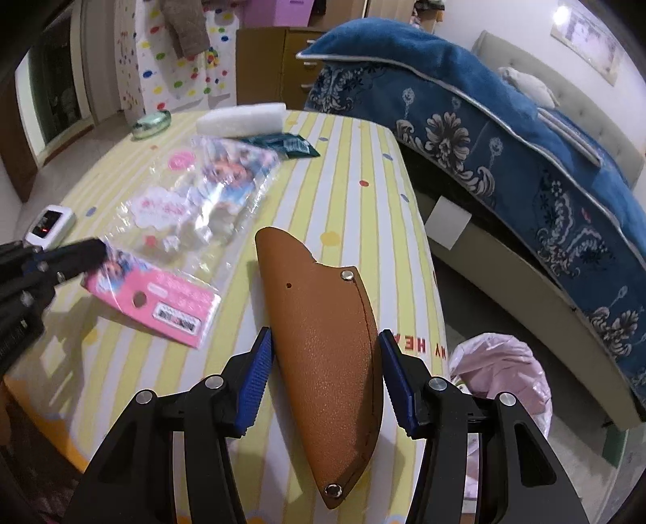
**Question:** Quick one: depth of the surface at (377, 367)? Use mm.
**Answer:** Approximately 109 millimeters

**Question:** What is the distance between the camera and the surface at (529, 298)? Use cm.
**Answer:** Approximately 45.3 centimeters

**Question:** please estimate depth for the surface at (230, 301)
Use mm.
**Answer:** Approximately 142 millimeters

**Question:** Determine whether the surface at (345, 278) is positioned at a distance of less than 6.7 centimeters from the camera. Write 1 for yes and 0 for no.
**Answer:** 0

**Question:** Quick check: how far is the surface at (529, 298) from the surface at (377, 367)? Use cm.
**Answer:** Approximately 57.9 centimeters

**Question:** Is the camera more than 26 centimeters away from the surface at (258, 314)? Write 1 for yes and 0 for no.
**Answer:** 0

